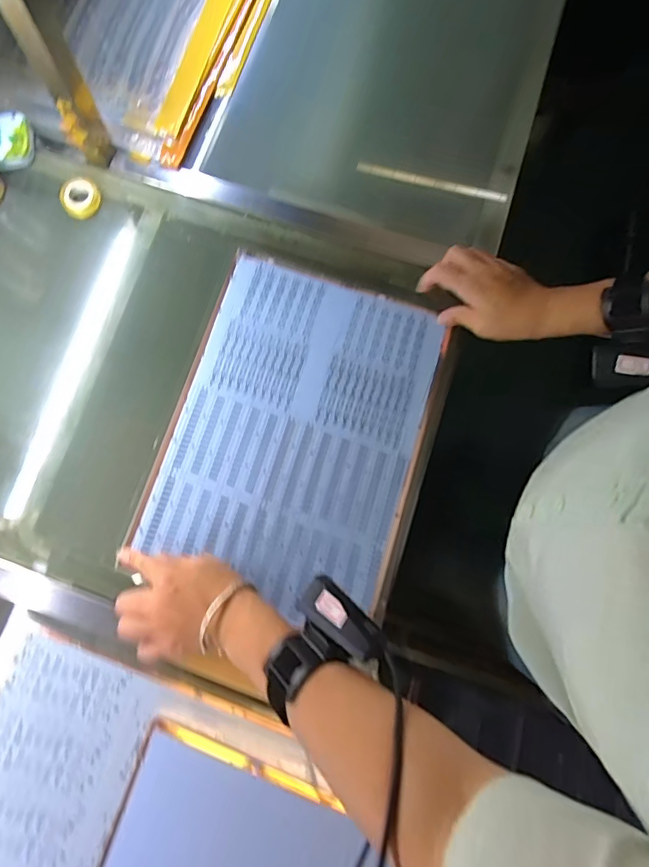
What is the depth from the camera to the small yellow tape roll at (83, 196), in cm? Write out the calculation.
Edges: (59, 198), (102, 198)
True span across the view ~ 5.3 cm
Span in pixels = 102 - 59 = 43 px
Focal length ~ 480 px
Distance from the camera = focal length * true span / span in pixels = 480 * 5.3 / 43 = 59.2 cm
